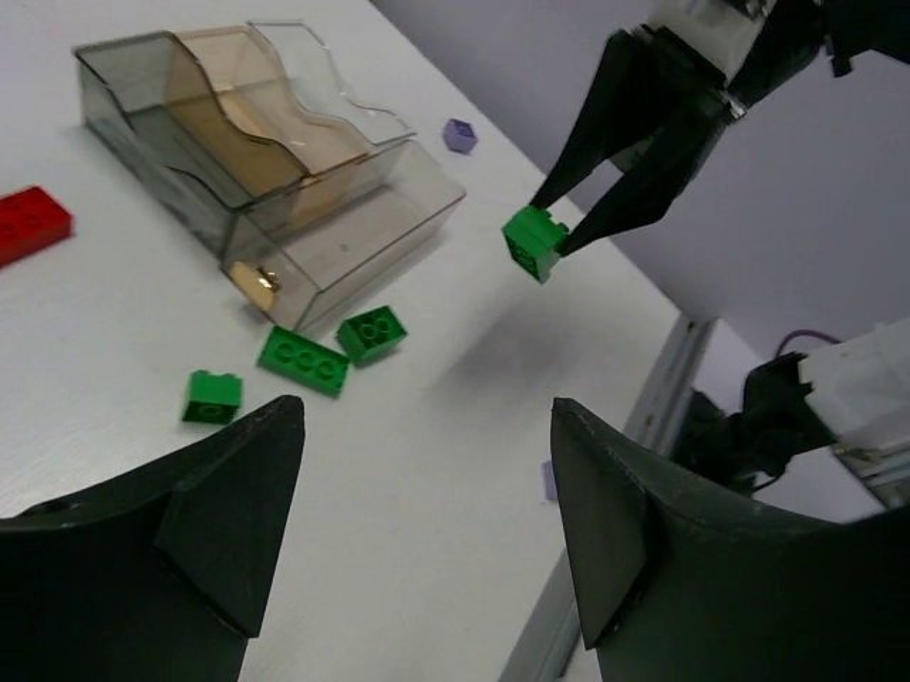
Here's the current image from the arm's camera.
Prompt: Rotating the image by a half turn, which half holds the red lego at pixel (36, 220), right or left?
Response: Right

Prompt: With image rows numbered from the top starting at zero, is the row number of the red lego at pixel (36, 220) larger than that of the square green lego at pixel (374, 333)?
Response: No

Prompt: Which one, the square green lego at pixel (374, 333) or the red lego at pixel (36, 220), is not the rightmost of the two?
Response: The red lego

